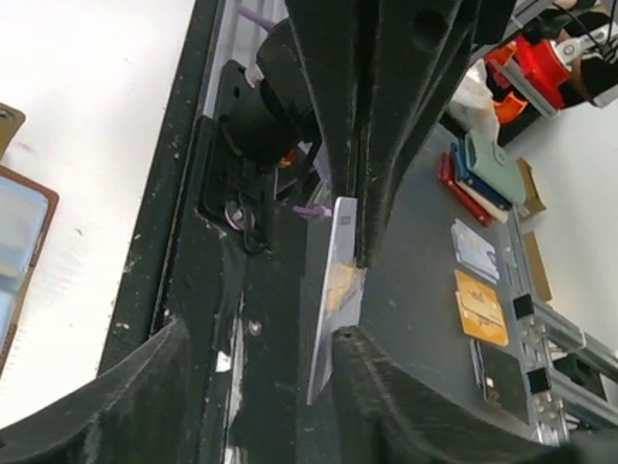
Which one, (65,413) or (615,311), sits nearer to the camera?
(65,413)

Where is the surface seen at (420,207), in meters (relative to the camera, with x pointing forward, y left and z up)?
(0.711, -0.141, 0.030)

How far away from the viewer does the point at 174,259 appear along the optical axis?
0.410 metres

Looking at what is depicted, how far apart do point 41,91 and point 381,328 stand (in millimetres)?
357

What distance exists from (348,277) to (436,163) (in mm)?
665

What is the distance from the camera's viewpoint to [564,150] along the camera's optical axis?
2695mm

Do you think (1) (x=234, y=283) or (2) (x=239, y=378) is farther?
(1) (x=234, y=283)

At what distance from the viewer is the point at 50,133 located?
1.256ft

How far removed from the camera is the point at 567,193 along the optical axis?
2587mm

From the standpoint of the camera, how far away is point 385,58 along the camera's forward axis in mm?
137

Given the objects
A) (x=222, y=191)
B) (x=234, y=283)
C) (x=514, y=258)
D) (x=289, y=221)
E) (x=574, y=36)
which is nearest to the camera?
(x=234, y=283)

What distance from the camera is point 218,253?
1.443 feet

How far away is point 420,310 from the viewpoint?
60.0 centimetres

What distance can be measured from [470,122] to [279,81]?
1.689 feet

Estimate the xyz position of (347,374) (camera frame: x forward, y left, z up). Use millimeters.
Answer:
(112, -8, -29)

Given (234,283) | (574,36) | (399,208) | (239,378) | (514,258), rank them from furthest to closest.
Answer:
(574,36), (514,258), (399,208), (234,283), (239,378)

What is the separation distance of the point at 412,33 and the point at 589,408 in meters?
0.755

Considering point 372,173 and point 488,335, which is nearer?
point 372,173

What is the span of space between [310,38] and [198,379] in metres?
0.291

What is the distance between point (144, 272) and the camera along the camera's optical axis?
38.8 cm

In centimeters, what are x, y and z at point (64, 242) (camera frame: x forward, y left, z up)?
(35.1, 15.8, -0.7)

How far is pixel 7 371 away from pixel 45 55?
24.3cm

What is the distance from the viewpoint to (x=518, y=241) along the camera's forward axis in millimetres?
881
